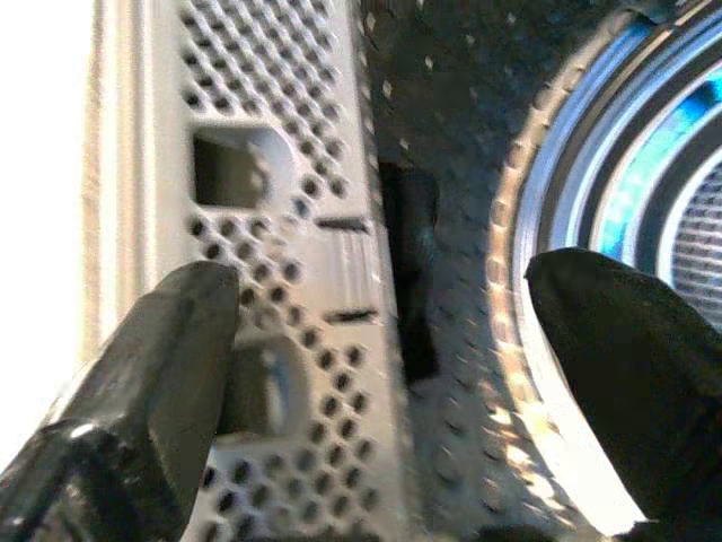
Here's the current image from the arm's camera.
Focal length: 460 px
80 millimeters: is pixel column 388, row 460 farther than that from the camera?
yes
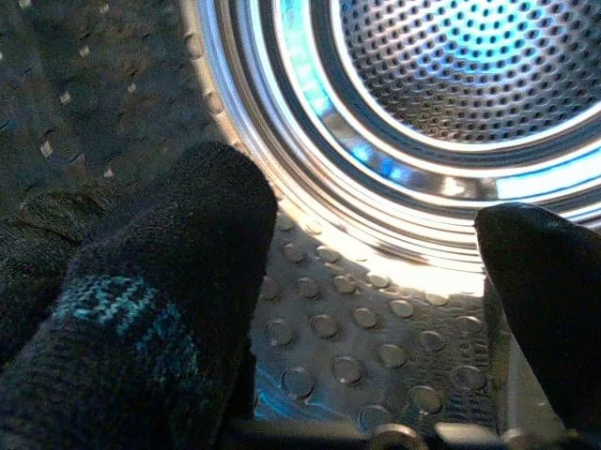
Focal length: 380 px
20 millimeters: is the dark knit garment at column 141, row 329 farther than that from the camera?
yes
